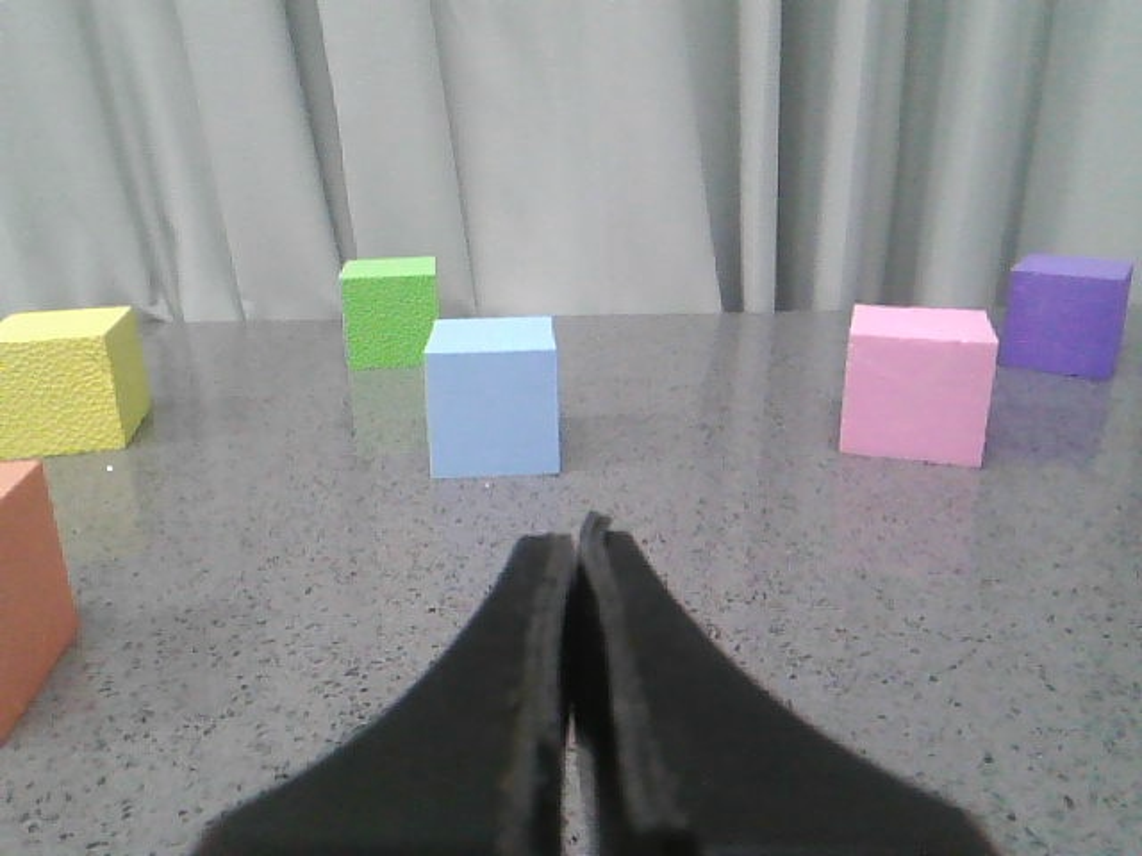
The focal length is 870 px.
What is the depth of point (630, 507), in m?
0.377
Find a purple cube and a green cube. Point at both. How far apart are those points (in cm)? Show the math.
Purple cube: at (1064, 321), depth ~ 52.2 cm
Green cube: at (389, 307), depth ~ 56.1 cm
Offset across the image ~ 40.8 cm
Depth offset = 56.1 - 52.2 = 3.9 cm
Straight-line distance = sqrt(offset across the image**2 + depth offset**2) = sqrt(40.8**2 + 3.9**2) = 41.0 cm
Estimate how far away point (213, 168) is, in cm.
66.6
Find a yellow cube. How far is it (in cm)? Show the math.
Pixel: (74, 373)
Edges: (67, 311), (76, 452)
Apparent size = sqrt((76 - 67)**2 + (452 - 311)**2) = 141 px
Actual size ~ 7.7 cm
Distance = focal length * actual size / apparent size = 870 * 7.7 / 141 = 47.5 cm
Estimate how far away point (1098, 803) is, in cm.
21.8
